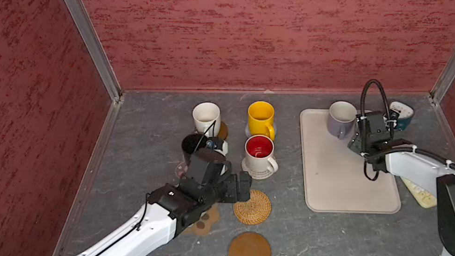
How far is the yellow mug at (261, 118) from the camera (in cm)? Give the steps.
True span: about 11.6 cm
Endpoints: (261, 99), (261, 136)
Span in pixels = 136 - 99 = 37 px
Focal length: about 340 px
Depth = focal length * true span / span in pixels = 340 * 11.6 / 37 = 106.6 cm
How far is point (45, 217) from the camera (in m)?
0.880
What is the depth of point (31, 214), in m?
0.827
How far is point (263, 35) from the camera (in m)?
1.073
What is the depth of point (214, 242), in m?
0.895
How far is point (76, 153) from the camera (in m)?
1.039
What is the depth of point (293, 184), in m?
1.005
